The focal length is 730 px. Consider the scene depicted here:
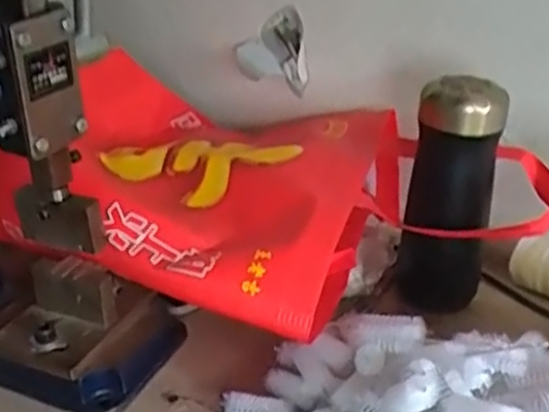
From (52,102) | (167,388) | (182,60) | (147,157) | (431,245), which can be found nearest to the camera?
(52,102)

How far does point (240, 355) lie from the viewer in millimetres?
597

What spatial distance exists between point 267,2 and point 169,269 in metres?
0.624

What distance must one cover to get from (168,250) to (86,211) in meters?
0.083

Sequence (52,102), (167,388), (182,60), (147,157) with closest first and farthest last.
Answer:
1. (52,102)
2. (167,388)
3. (147,157)
4. (182,60)

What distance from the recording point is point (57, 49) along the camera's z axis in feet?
1.583

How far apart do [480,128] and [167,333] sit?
30.6 centimetres

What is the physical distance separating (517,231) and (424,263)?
0.085m

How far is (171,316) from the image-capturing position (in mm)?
620

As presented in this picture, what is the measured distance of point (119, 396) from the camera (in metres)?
0.549

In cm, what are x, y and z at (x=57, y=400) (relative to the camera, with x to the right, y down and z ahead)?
(-16.0, 14.3, 54.0)

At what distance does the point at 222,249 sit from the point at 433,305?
9.02 inches

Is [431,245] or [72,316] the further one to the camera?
[431,245]

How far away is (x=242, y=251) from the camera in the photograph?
0.557 m

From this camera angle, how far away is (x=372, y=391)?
0.487 m

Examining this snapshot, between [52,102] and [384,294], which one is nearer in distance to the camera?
[52,102]

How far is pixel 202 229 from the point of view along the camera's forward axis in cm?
60.2

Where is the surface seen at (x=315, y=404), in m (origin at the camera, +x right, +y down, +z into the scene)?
(0.030, 0.142, 0.523)

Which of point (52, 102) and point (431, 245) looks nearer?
point (52, 102)

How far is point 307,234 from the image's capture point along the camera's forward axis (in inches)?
21.87

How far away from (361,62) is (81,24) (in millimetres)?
366

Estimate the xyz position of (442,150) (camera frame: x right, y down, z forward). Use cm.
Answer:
(14.0, -4.6, 60.5)

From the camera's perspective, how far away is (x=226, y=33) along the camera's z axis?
106.4 cm
